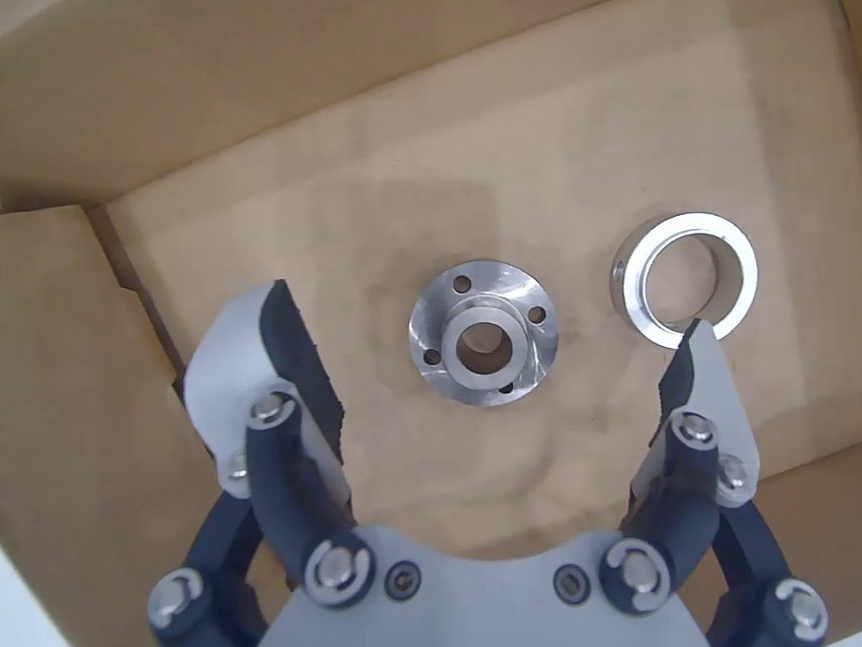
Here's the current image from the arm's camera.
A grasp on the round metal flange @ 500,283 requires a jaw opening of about 6 centimetres.
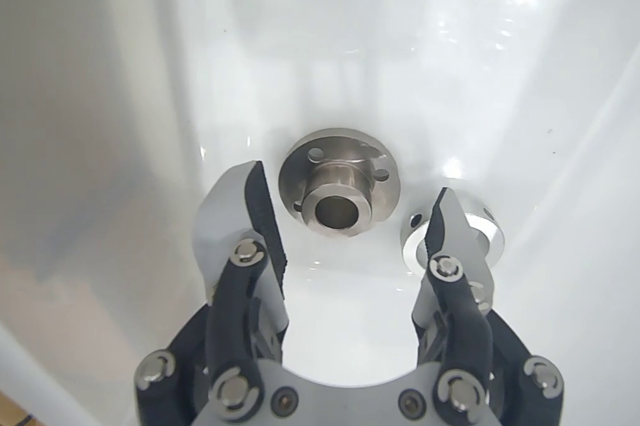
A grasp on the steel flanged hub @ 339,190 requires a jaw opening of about 5 centimetres.
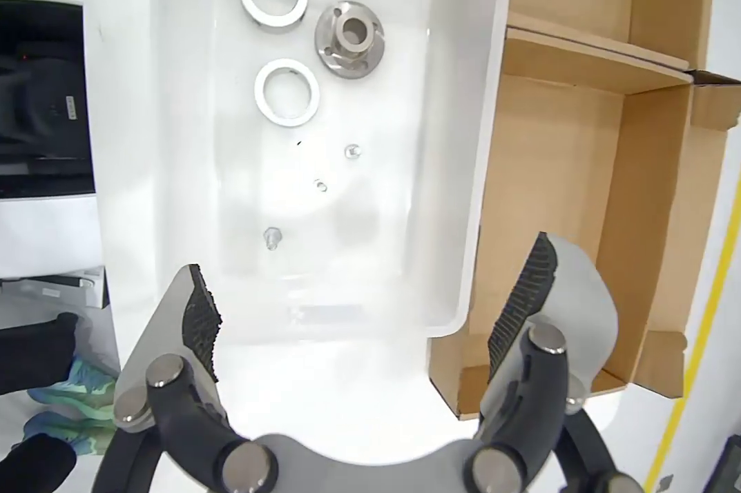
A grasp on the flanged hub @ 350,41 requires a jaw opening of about 5 centimetres.
